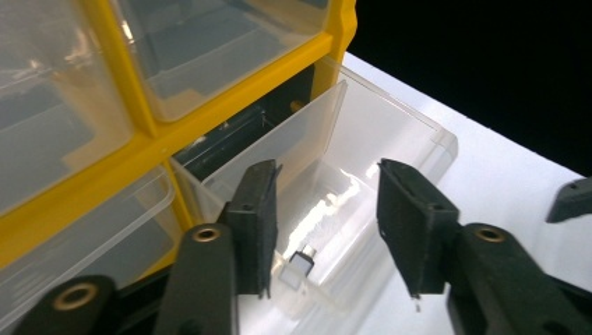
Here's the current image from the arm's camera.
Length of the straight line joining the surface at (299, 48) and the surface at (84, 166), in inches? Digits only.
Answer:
4.7
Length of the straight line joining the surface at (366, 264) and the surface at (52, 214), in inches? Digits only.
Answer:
4.4
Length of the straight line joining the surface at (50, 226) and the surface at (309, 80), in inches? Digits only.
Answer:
6.4
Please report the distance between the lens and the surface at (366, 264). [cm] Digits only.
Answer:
11.8
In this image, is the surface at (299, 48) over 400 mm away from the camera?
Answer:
no
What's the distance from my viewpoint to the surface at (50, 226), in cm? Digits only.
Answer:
10.0
